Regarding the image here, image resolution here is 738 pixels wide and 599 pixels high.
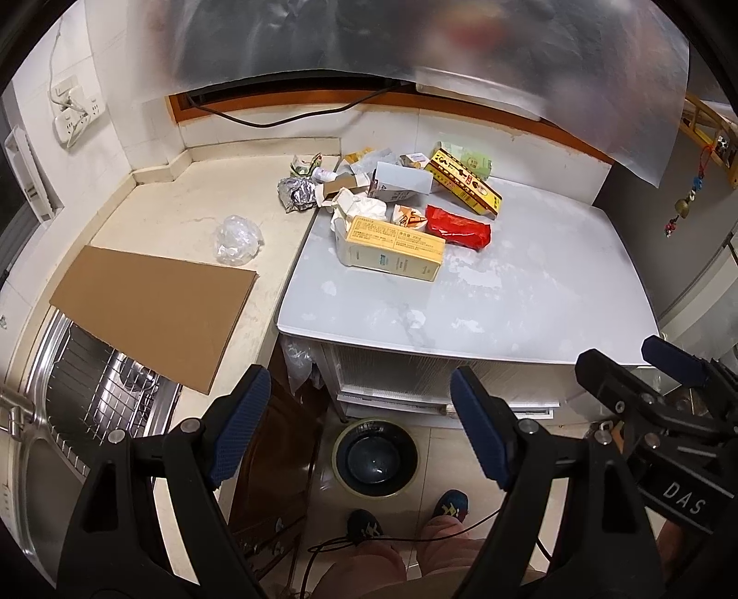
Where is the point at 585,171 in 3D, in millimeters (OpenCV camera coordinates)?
(488, -262, 432)

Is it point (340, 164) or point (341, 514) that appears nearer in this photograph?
point (340, 164)

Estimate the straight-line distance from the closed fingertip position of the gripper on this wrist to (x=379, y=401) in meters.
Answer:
0.500

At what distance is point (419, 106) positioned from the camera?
433 mm

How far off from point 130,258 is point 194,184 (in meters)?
0.229

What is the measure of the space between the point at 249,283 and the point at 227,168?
370 millimetres

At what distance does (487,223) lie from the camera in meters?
0.434

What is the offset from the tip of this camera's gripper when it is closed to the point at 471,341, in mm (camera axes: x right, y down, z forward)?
(129, 24, 180)

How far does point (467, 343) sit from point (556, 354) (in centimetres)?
13.0

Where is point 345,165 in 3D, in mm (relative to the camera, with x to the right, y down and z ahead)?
(-32, -247, 519)

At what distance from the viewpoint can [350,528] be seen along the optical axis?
675mm

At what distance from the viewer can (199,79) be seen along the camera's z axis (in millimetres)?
330

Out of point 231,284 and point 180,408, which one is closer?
point 180,408

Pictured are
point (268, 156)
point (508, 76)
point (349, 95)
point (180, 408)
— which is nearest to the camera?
point (180, 408)

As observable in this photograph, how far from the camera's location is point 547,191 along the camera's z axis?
0.512m

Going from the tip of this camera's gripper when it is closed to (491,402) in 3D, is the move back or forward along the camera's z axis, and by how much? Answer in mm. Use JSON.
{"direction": "back", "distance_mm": 43}

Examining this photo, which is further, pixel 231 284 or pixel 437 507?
pixel 437 507

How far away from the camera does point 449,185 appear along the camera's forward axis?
42.6 centimetres

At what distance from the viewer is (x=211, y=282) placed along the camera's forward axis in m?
0.341

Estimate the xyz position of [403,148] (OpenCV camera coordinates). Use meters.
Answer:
(0.084, -0.285, 0.513)

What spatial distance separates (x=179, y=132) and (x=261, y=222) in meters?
0.426

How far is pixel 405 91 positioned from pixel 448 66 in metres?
0.102

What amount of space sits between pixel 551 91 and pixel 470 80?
0.495 ft

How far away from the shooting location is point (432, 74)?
35.1 cm

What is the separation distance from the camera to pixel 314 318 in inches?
12.84

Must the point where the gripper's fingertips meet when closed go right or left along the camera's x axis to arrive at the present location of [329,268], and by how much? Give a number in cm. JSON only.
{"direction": "left", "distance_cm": 4.3}

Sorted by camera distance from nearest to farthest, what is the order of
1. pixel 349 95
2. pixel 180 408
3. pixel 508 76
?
1. pixel 180 408
2. pixel 508 76
3. pixel 349 95
